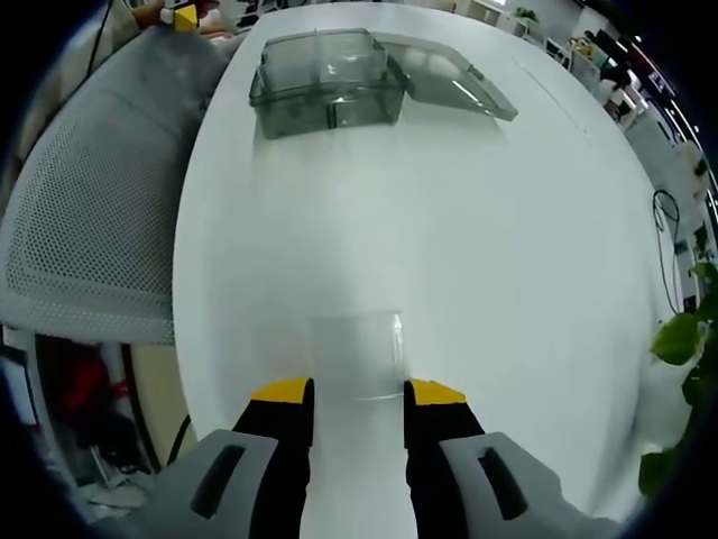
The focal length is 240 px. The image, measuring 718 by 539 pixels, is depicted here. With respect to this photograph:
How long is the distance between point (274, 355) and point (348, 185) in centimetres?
11.7

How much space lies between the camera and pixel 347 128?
0.552 ft

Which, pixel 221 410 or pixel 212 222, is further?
pixel 212 222

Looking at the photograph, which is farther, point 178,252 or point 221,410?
point 178,252

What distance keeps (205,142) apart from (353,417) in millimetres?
257

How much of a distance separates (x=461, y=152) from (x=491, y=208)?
56 mm

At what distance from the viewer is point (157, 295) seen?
0.123 meters

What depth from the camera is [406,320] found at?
13.1 centimetres

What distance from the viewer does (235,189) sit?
151mm

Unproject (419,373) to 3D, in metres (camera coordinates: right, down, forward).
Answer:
(0.033, 0.056, 0.123)

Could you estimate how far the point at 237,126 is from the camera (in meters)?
0.170

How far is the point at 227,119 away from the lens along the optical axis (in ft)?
0.571

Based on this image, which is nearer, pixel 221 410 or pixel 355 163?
pixel 221 410

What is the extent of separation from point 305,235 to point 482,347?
130mm

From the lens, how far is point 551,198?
0.161 meters

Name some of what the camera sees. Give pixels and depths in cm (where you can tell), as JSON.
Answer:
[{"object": "short clear divider", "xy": [357, 352]}, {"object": "box", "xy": [327, 84], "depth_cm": 12.0}, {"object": "mesh chair", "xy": [91, 191]}]

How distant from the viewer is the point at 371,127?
0.169 meters

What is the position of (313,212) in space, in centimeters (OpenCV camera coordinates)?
(-3.0, -3.9, 14.6)
